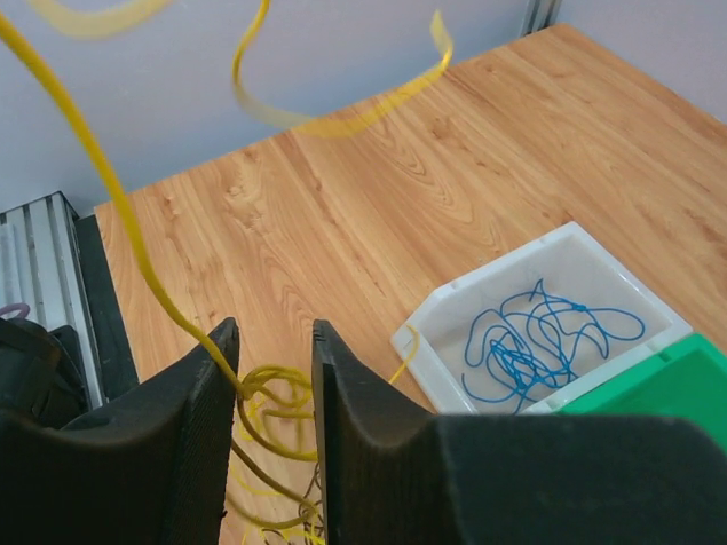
[request] After a quarter turn to the right, which edge would the white bin at (x=566, y=259) be closer to, the bottom or top?
[reply] Bottom.
[request] Would the white bin at (x=566, y=259) appear on the right or left if this photo were shown mirrored?
[reply] Left.
